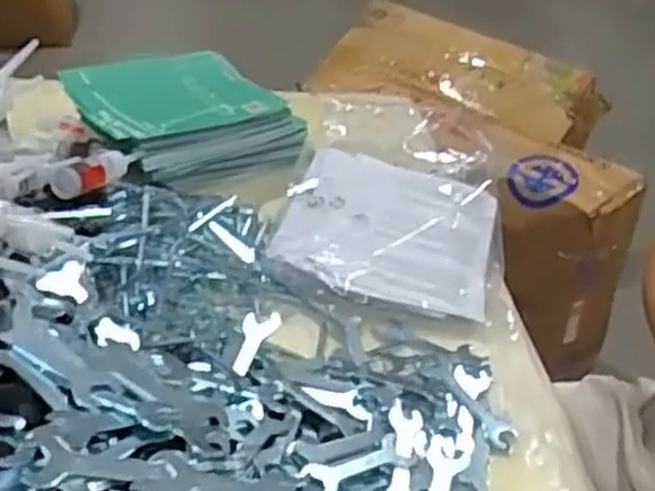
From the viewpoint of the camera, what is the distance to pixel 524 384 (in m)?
0.662

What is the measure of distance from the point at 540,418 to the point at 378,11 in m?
1.668

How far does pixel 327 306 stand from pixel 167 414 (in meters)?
0.222

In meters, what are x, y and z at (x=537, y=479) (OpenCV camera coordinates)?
(0.145, 0.161, 0.581)

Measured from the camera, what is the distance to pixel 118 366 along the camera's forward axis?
52.6cm

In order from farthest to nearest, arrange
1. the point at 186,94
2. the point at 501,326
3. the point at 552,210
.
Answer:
the point at 552,210 → the point at 186,94 → the point at 501,326

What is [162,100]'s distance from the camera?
857 millimetres

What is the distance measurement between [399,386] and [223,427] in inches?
6.03

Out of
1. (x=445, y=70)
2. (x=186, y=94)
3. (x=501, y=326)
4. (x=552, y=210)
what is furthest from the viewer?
(x=445, y=70)

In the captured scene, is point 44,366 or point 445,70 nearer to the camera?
point 44,366

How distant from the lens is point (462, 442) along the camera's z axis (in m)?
0.594

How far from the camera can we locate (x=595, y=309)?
156.9cm

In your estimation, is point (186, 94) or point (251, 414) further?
point (186, 94)

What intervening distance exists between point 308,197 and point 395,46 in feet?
4.468

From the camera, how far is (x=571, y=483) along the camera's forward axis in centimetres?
58.6

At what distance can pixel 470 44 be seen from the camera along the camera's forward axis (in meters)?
2.076

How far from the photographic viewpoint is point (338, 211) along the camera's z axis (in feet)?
2.595

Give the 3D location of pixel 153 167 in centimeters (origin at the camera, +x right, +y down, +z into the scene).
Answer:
(-16.2, -7.3, 80.3)

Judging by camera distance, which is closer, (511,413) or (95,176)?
(511,413)

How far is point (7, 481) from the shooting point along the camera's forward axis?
450 mm

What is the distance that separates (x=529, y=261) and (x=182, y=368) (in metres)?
1.067

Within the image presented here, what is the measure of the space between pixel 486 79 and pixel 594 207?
0.600m

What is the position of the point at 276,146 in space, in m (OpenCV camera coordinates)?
(-0.052, -0.100, 0.870)
